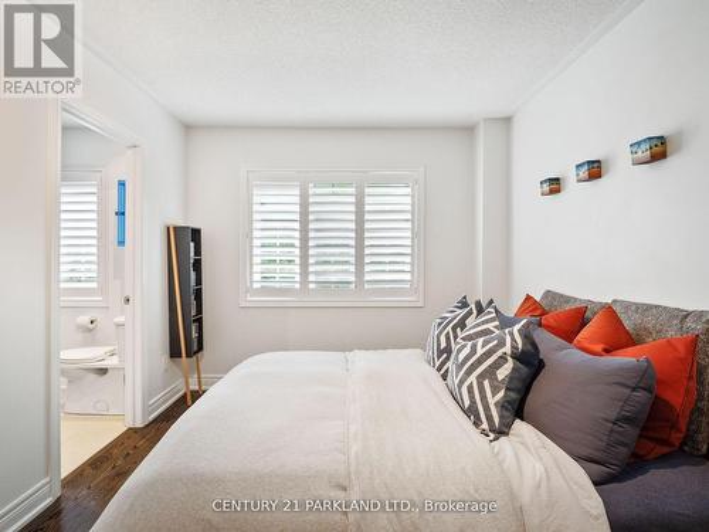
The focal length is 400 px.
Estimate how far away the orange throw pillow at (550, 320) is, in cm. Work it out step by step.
Endpoints: (523, 297), (583, 327)
Real span ≈ 34.4 cm
Span in the image = √((583 - 523)² + (327 - 297)²) = 67 px
Distance from the camera = focal length × real span / span in the image = 400 × 34.4 / 67 = 205.4 cm
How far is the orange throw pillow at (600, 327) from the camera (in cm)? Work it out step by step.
Endpoints: (574, 346), (619, 316)
Real span ≈ 23.4 cm
Span in the image = √((619 - 574)² + (346 - 316)²) = 54 px
Distance from the camera = focal length × real span / span in the image = 400 × 23.4 / 54 = 173.3 cm
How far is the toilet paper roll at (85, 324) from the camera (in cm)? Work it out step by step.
Endpoints: (76, 321), (97, 324)
Real span ≈ 21.1 cm
Span in the image = √((97 - 76)² + (324 - 321)²) = 21 px
Distance from the camera = focal length × real span / span in the image = 400 × 21.1 / 21 = 401.9 cm
